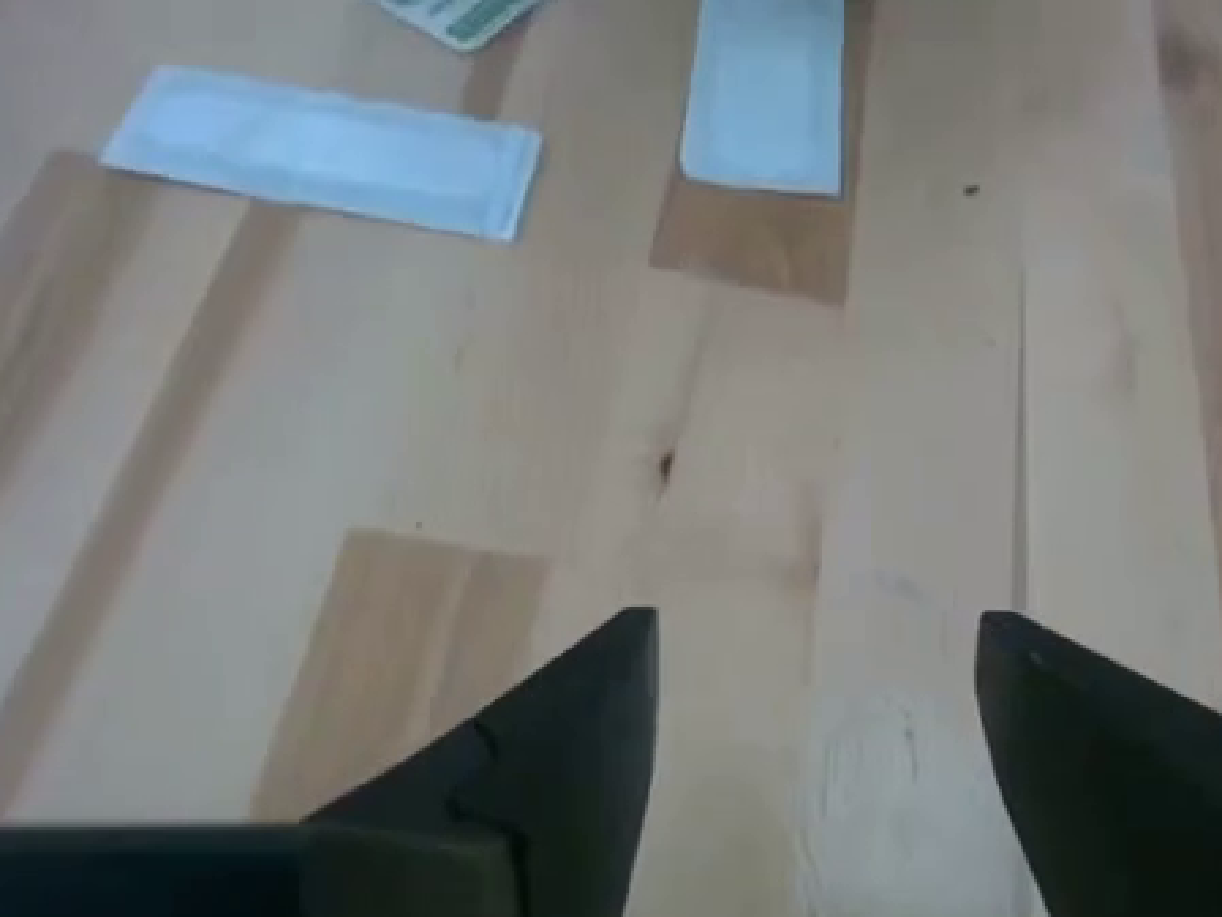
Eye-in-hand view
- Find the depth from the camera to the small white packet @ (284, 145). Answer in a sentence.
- The camera is separated from the small white packet @ (284, 145) by 201 mm.
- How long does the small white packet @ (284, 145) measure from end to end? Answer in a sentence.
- The maximum extent of the small white packet @ (284, 145) is roughly 90 mm.
